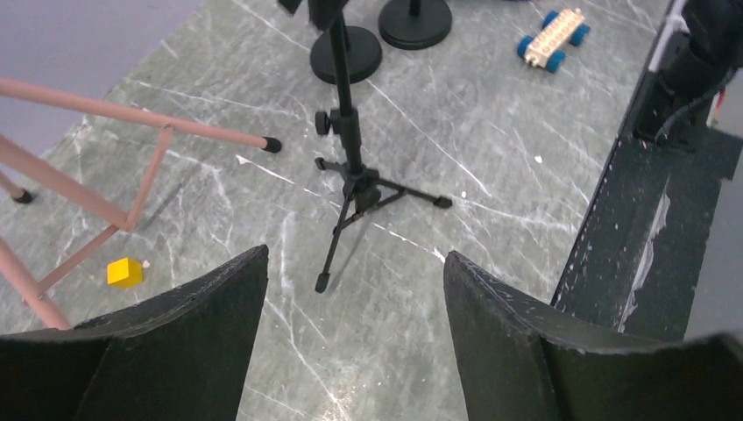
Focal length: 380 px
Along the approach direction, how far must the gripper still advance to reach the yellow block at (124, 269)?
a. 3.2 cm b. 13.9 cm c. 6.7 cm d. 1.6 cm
b
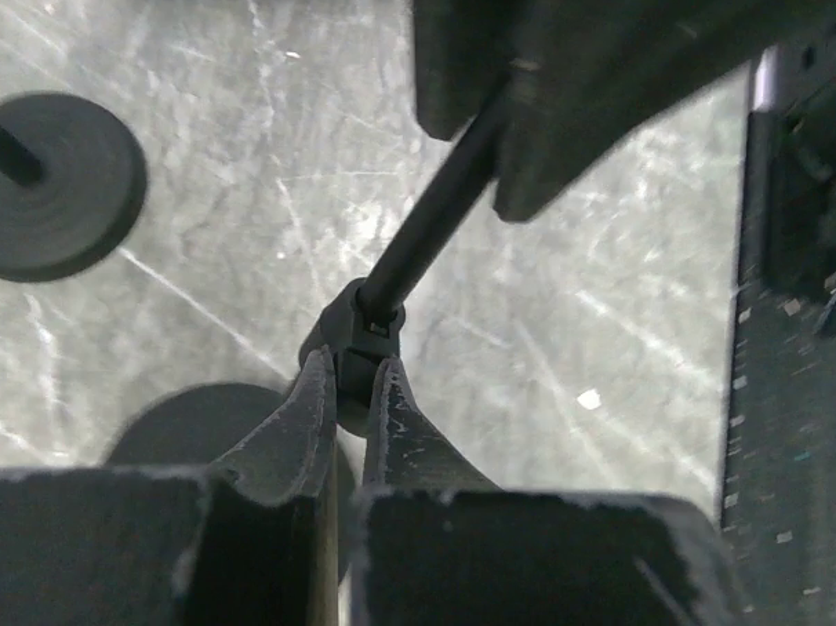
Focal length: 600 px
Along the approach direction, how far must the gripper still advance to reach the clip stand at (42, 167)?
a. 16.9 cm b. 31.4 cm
a
